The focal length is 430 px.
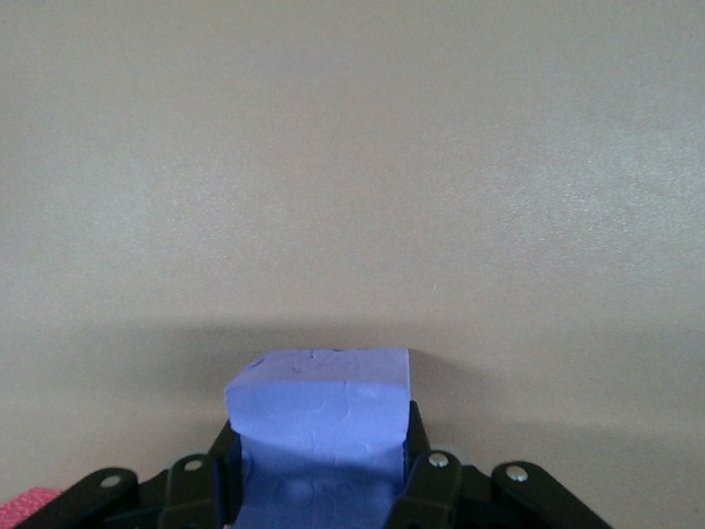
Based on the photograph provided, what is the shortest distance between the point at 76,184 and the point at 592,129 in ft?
0.779

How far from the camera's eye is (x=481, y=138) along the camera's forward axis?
0.579ft

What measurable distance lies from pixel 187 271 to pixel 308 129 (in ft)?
0.282

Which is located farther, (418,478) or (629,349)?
(629,349)

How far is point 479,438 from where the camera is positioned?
0.572 feet

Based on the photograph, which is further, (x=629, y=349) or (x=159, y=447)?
(x=159, y=447)

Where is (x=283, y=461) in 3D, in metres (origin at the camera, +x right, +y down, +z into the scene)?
(-0.021, 0.057, 0.124)

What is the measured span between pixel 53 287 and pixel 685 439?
28.7 cm

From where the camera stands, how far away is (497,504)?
0.338ft

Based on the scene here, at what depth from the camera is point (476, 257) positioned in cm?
17.6

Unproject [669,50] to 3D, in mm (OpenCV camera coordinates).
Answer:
(122, -84, 165)

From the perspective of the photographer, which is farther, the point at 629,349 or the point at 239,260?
the point at 239,260

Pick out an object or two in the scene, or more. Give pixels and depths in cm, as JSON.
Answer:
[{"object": "purple block", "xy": [320, 414], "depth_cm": 12.2}]

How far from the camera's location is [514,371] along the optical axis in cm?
17.2

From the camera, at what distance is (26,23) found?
217 millimetres

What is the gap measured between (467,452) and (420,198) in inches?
4.21

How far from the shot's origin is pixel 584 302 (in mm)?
168

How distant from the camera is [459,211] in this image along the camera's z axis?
177 mm
